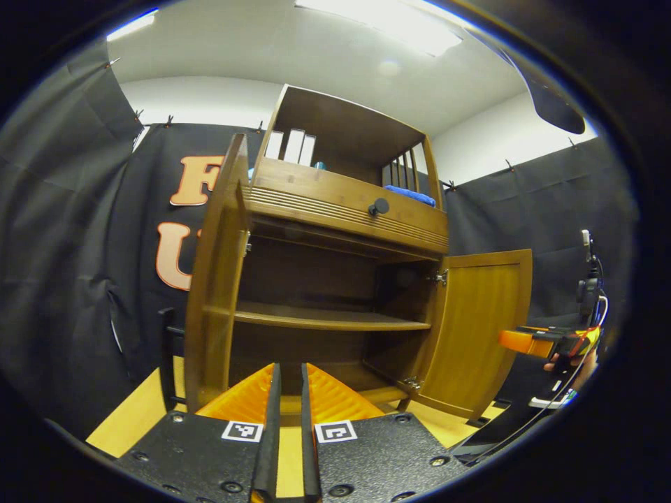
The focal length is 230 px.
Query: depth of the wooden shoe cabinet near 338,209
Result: 486 mm
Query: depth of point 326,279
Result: 846 mm
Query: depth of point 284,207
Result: 436 mm
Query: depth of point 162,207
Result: 774 mm
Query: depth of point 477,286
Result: 480 mm
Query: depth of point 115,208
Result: 629 mm
